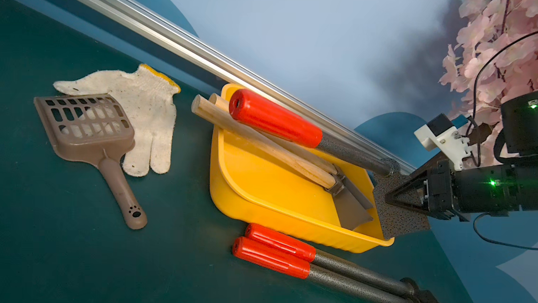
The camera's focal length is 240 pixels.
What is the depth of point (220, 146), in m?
0.303
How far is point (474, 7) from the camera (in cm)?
38.8
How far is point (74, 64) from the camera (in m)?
0.344
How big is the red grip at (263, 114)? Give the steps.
Real size ≈ 12.4 cm
Edges: (230, 99), (320, 141)
Size in pixels = √((320 - 230)² + (141 - 99)²) = 99 px
